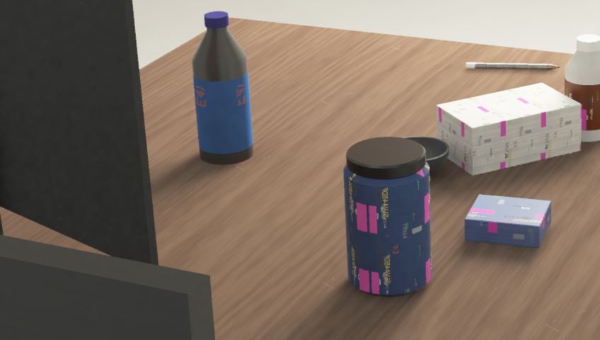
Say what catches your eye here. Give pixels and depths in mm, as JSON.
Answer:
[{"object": "jar", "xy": [388, 216], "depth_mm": 1496}, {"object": "box", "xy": [508, 221], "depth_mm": 1627}]

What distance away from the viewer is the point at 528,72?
213.9cm

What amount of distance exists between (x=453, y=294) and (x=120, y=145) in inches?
17.12

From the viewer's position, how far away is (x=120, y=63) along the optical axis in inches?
48.51

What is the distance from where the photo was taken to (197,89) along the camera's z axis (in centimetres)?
186.0

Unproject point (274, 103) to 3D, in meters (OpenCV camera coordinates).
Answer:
(-0.036, -0.093, 2.079)

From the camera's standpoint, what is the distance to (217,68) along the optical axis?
1833mm

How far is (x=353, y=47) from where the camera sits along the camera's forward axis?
2282mm

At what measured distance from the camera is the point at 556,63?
216.9cm

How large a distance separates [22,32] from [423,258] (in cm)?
47.6

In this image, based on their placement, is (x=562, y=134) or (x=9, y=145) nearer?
(x=9, y=145)

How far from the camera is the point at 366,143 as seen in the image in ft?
5.040

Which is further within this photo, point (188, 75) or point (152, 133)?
point (188, 75)

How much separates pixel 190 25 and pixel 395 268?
3.240 metres

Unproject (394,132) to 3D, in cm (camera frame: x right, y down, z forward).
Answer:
(12.3, -4.8, 195.4)

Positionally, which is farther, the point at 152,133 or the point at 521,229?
the point at 152,133

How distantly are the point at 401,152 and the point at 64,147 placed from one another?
358 millimetres

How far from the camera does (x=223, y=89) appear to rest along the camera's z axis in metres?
1.844
